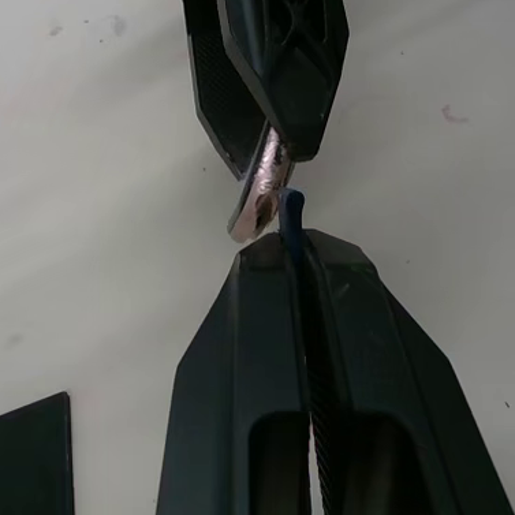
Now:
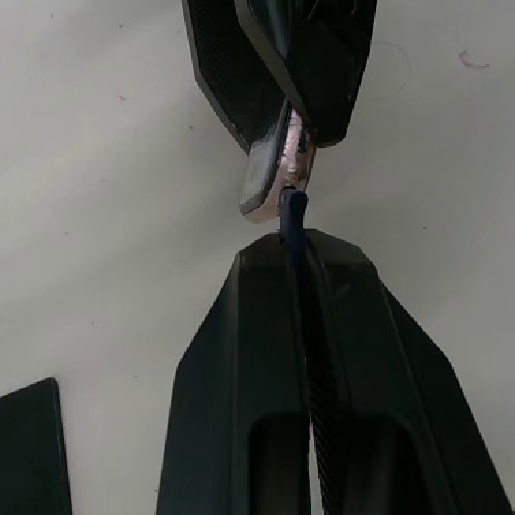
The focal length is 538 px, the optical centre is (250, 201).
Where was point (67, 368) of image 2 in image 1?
[78, 383]
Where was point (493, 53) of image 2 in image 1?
[468, 109]
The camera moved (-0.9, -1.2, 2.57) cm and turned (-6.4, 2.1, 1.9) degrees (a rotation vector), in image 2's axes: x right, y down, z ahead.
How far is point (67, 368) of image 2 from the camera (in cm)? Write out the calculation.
Same point in image 1: (78, 383)
Lens distortion: small
Without the rotation = (78, 383) rotated by (6.4, -2.1, -1.9) degrees = (67, 326)
Disparity in y = 326 − 368 = -42 px
Pixels from centre = 326 − 201 = 125 px
Depth = (focal length × move down − pixels from centre × move ahead) / disparity = (538 × (-1.2) − 125 × 2.57) / (-42) = (-645.6 − 321.25) / (-42) = -966.85 / (-42) = 23.0 cm
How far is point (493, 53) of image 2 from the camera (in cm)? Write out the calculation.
Same point in image 1: (468, 109)
Lens distortion: small
Without the rotation = (468, 109) rotated by (6.4, -2.1, -1.9) degrees = (447, 40)
Disparity in x = 447 − 493 = -46 px
Pixels from centre = 447 − 250 = 197 px
Depth = (focal length × move right − pixels from centre × move ahead) / disparity = (538 × (-0.9) − 197 × 2.57) / (-46) = (-484.2 − 506.29) / (-46) = -990.49 / (-46) = 21.5 cm
